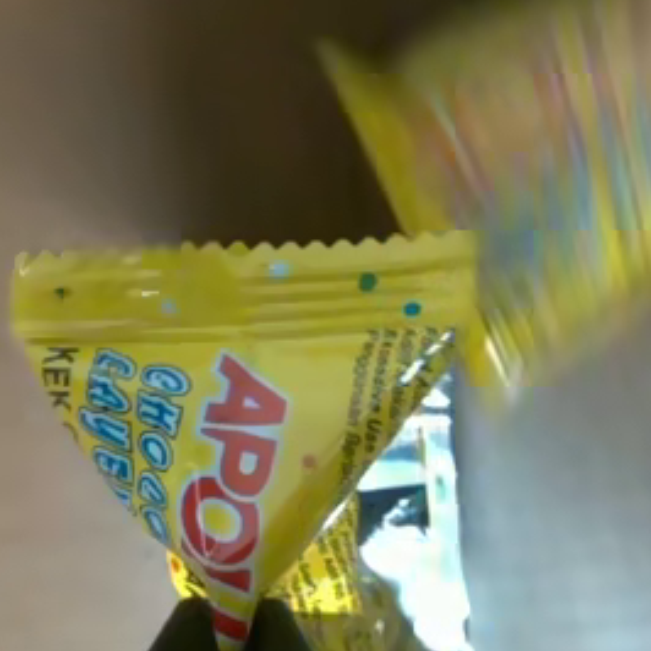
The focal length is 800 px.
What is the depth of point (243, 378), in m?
0.083
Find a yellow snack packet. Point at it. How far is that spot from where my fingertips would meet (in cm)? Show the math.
Where the fingertips would meet: pixel (218, 638), depth ≈ 9.5 cm
Yellow snack packet: pixel (238, 360), depth ≈ 8.3 cm
Forward = object depth - fingertip depth = 8.3 - 9.5 = -1.2 cm
Right of the fingertips ≈ 0.2 cm
Down from the fingertips ≈ -3.3 cm
Straight-line distance = √(forward² + right² + down²) = √((-1.2)² + 0.2² + (-3.3)²) = 3.5 cm
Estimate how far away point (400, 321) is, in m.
0.083
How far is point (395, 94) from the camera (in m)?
0.122
